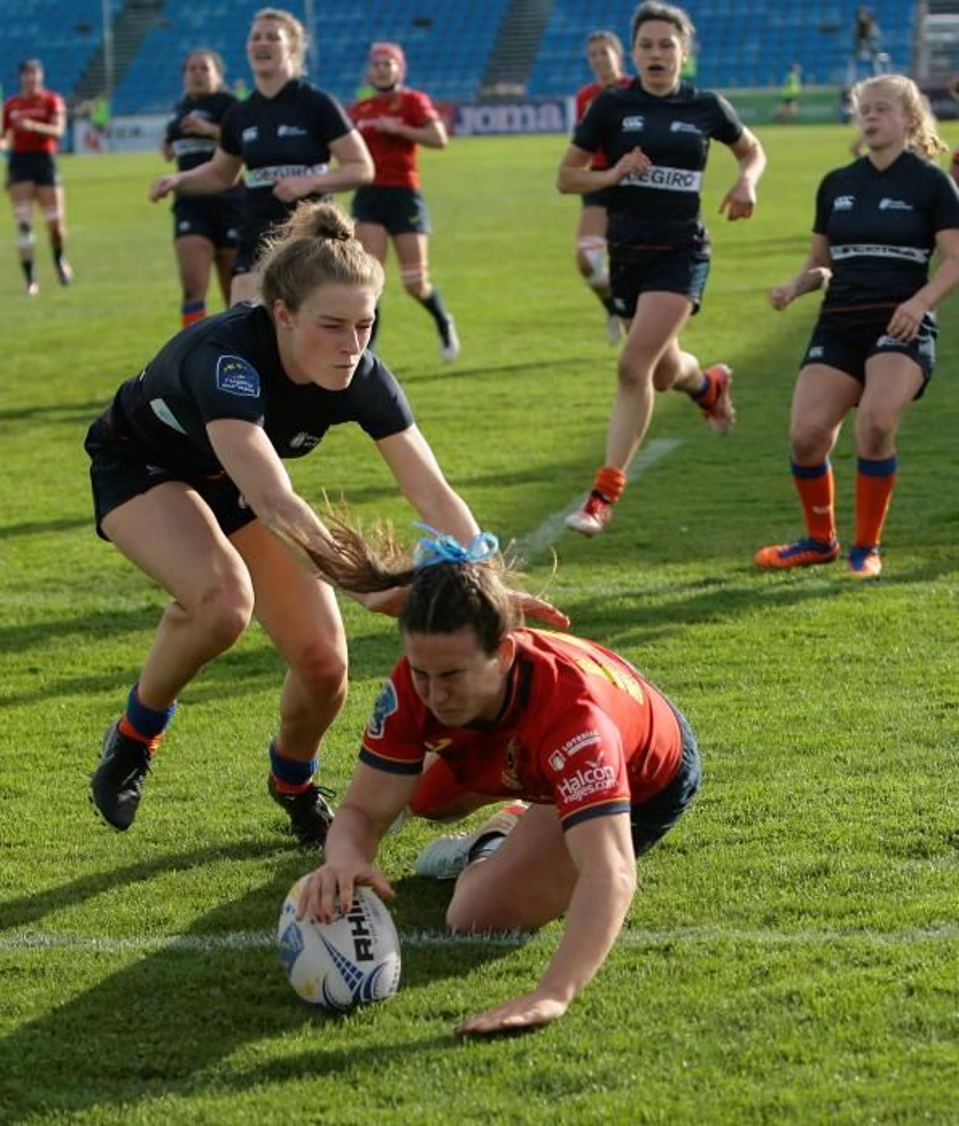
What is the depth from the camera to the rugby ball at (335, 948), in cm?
396.9
